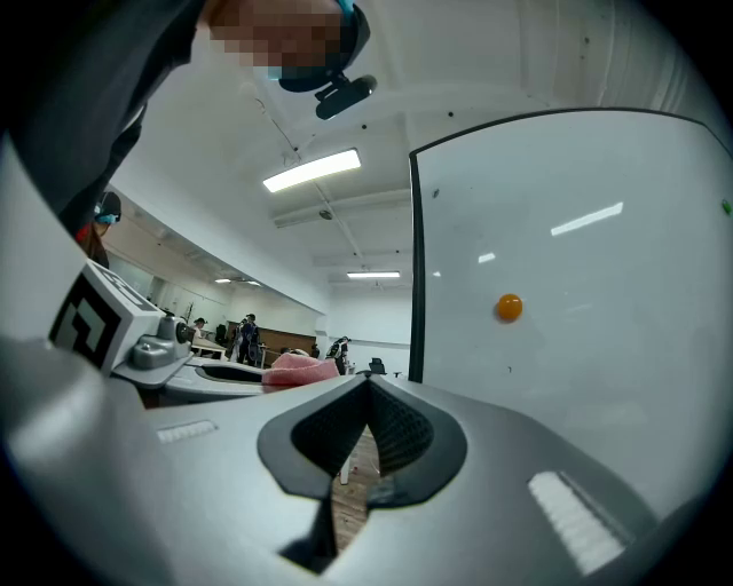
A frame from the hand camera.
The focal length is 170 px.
nearer of the point at (309, 253) and the point at (383, 141): the point at (383, 141)
the point at (309, 253) / the point at (335, 314) distance: 2.03m
deeper of the point at (312, 218) and the point at (375, 251): the point at (375, 251)
lens-to-point at (343, 240) distance: 3.85m
est. distance the point at (343, 240) to the point at (312, 218): 0.95m
